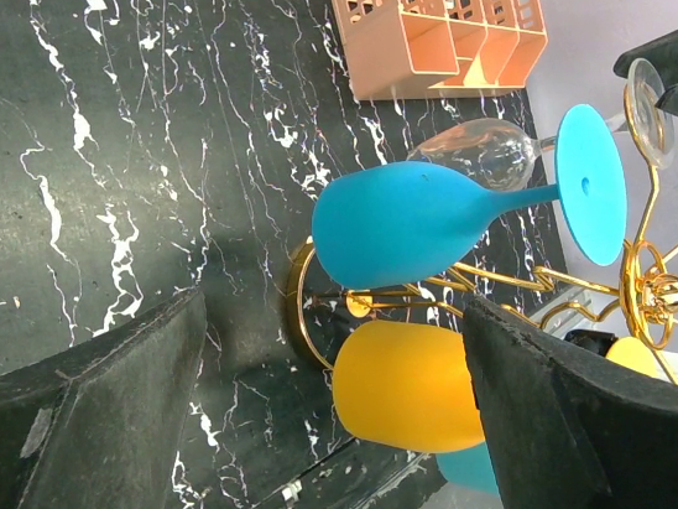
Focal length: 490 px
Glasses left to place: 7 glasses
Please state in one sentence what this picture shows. The picture shows a gold wire rack holding colorful and clear stemmed glasses on a black marble-patterned surface, with dark gripper fingers in the foreground.
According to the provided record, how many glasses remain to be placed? There are 7 glasses left to place.
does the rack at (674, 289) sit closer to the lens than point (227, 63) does yes
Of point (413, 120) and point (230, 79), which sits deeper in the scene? point (413, 120)
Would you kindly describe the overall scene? A black surface with white marble-like veining fills much of the view, and a gold wire rack on it holds blue, yellow and clear stemmed glasses. A peach-colored plastic organizer with compartments stands near the top, beside a pale wall. Two dark gripper fingers extend into the view from the bottom edge.
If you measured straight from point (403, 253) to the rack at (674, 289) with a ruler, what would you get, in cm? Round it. 16 centimetres
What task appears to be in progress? The gripper appears to be handling wine glasses at a rack.
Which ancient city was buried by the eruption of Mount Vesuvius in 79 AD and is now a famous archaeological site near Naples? Pompeii
